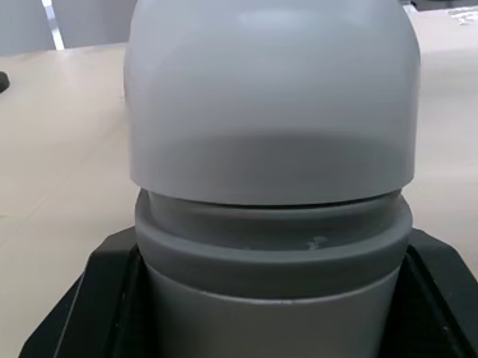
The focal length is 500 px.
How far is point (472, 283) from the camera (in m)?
0.069
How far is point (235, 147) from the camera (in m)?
0.060
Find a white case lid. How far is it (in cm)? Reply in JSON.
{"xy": [274, 59], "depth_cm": 6.0}
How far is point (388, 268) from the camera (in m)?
0.068
